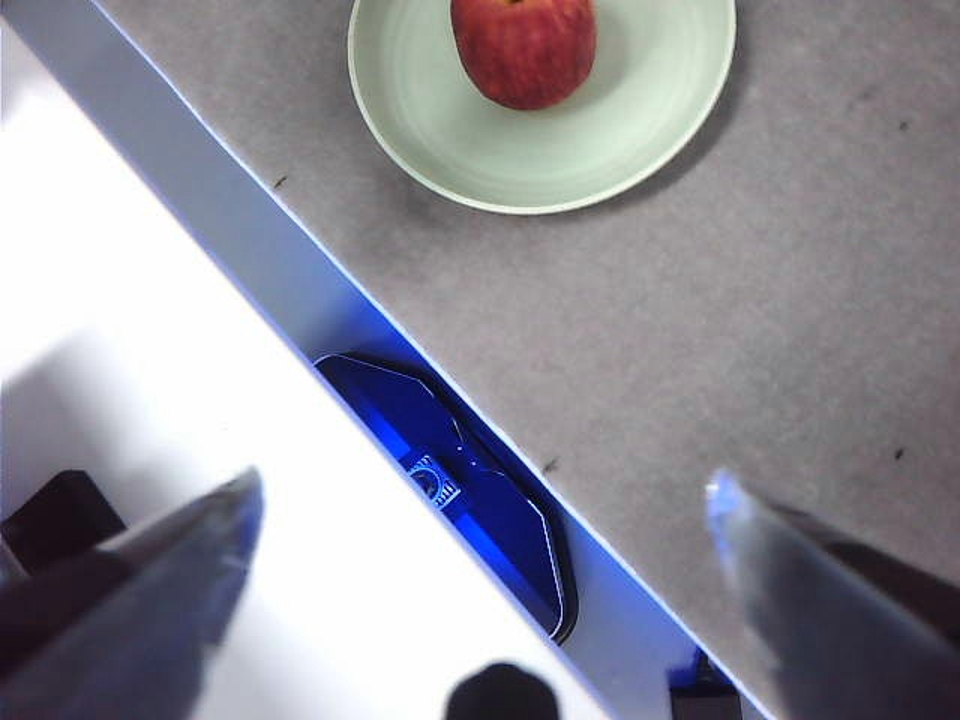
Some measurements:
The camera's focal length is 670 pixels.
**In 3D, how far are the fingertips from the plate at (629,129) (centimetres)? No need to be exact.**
~28 centimeters.

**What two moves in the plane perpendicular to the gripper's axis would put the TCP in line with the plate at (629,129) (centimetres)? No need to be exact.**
Right 7 centimeters, up 6 centimeters.

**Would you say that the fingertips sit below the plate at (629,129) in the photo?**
Yes.

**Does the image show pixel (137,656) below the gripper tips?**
Yes.

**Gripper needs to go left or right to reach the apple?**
Right.

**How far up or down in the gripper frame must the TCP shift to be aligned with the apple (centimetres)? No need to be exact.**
Up 9 centimeters.

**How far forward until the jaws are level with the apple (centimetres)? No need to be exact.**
~22 centimeters.

